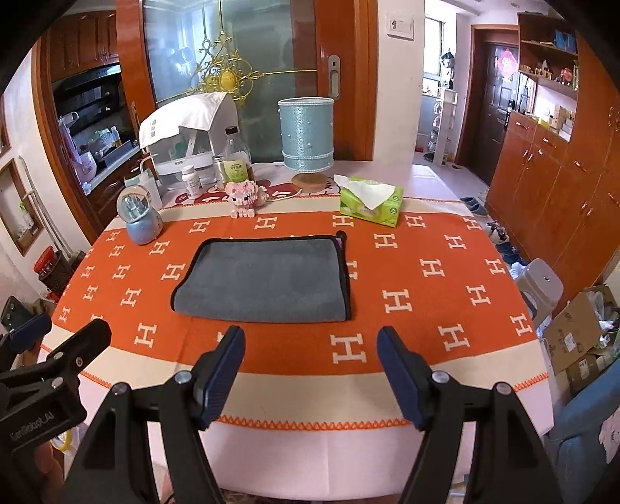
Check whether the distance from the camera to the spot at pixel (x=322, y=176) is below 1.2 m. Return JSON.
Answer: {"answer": true}
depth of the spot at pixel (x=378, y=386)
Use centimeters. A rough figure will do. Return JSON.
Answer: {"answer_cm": 28}
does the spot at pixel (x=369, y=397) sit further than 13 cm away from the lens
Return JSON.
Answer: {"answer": true}
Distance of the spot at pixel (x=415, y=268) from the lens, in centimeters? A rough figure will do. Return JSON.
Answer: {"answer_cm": 42}
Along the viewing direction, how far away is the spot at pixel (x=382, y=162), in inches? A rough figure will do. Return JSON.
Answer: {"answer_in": 30}
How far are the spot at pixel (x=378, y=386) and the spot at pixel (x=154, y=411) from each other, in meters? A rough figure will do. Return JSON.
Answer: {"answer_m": 0.28}
